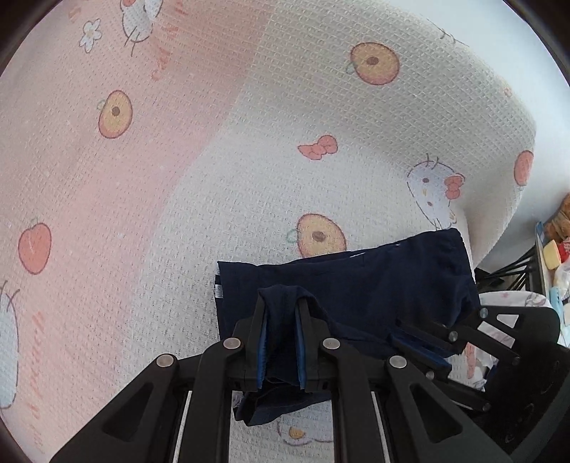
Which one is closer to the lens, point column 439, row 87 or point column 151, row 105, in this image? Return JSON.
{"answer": "point column 439, row 87"}
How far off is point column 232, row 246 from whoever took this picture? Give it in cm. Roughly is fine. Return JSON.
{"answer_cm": 20}
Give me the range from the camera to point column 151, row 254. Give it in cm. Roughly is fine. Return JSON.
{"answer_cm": 18}
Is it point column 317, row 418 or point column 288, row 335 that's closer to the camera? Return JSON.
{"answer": "point column 288, row 335"}
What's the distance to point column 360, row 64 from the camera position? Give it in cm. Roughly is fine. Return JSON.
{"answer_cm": 18}
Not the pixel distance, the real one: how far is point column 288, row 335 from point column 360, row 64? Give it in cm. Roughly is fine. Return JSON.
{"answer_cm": 27}
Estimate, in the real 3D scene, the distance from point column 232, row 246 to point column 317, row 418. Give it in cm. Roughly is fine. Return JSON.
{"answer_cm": 17}
